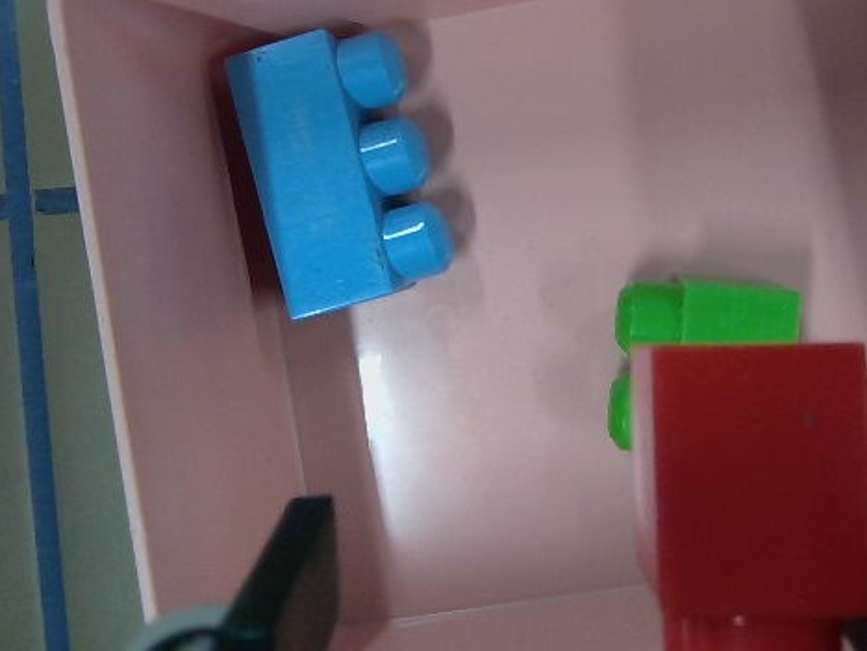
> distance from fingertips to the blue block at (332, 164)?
17.2 centimetres
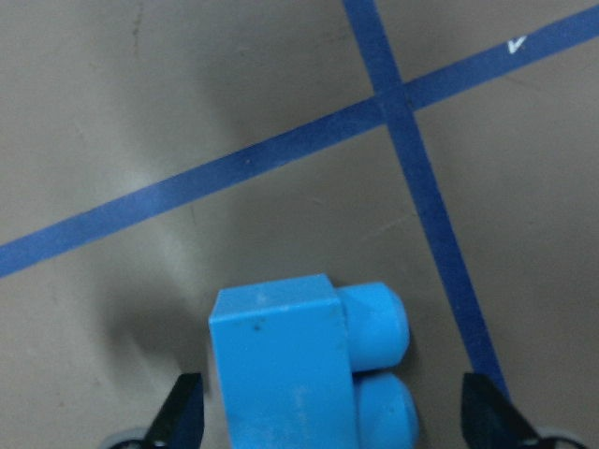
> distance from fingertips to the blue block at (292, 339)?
4.8 centimetres
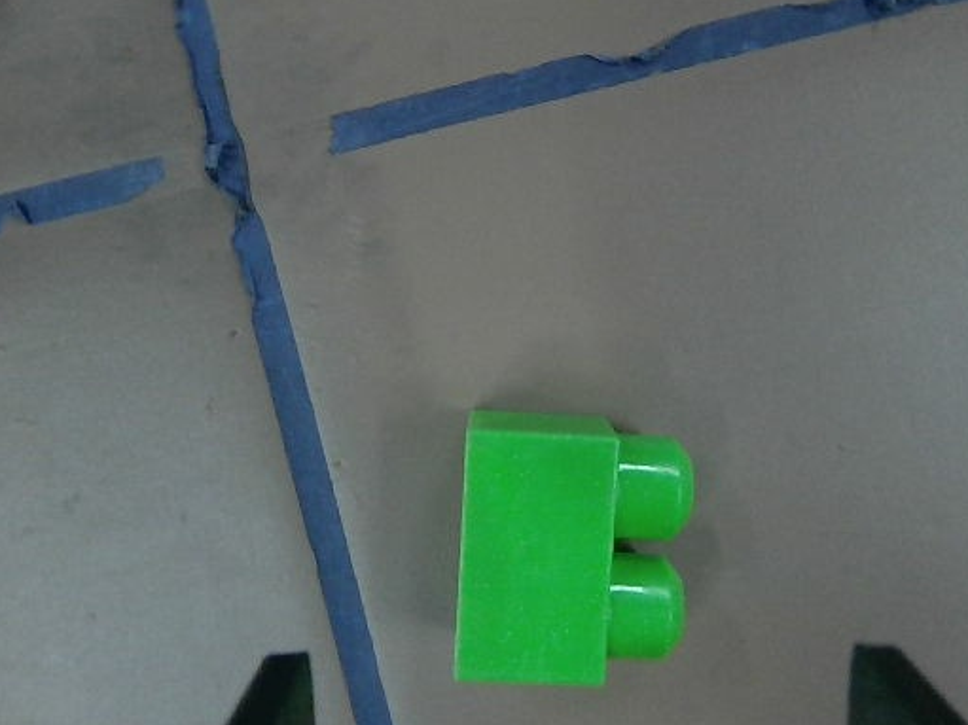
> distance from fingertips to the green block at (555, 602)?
5.5 centimetres
